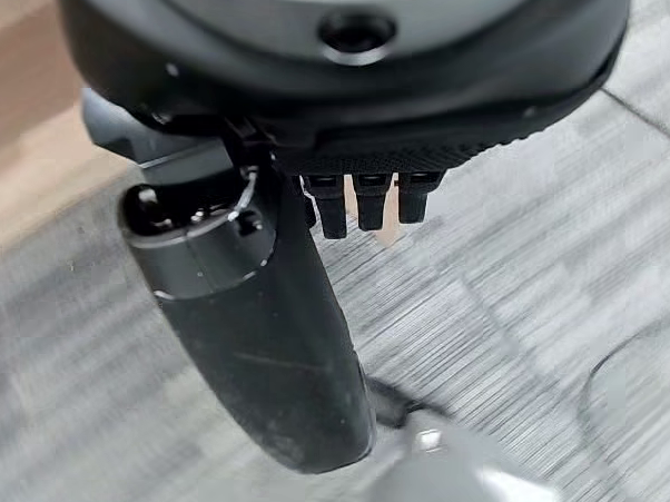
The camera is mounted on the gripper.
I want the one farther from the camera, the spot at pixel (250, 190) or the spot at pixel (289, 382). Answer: the spot at pixel (289, 382)
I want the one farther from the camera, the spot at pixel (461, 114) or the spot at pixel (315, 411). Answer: the spot at pixel (315, 411)
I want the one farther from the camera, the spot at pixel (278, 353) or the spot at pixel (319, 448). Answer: the spot at pixel (319, 448)
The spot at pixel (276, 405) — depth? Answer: around 95 millimetres
